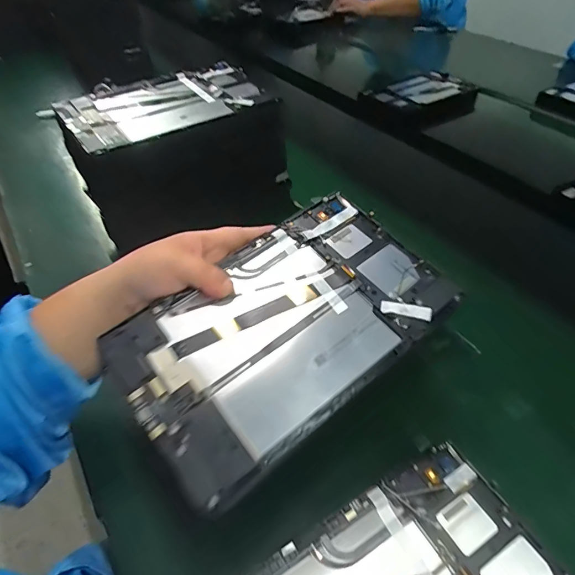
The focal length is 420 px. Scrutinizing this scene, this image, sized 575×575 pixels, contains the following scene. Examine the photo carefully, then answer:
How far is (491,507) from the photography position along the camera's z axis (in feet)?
0.957

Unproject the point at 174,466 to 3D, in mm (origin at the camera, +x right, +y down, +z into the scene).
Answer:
(-67, 107, 252)

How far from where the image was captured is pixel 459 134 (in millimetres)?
1027

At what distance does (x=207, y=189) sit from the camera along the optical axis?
564 millimetres

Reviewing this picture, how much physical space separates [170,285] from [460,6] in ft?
6.073

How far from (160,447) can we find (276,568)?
10.6 cm

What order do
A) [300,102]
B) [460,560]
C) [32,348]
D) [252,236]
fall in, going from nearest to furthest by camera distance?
1. [460,560]
2. [32,348]
3. [252,236]
4. [300,102]

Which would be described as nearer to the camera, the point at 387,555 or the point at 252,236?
the point at 387,555

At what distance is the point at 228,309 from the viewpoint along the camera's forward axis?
32.0cm

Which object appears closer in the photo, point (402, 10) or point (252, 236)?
point (252, 236)

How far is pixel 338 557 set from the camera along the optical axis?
0.270 m

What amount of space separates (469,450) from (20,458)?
366mm

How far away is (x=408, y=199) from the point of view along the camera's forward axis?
1354 mm

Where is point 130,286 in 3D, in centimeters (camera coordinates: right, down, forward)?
(-12.0, -0.1, 32.1)

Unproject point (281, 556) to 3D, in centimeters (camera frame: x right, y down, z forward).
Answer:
(-0.4, 17.2, 26.9)

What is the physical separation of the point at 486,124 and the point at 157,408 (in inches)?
41.14

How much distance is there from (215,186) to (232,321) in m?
0.305

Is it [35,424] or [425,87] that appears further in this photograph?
[425,87]

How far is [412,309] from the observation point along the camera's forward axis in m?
0.311

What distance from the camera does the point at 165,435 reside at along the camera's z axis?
0.864 ft

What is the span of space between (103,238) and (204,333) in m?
0.361

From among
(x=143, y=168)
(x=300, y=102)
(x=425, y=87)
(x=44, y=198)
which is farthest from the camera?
(x=300, y=102)

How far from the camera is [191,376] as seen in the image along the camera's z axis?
0.287 m
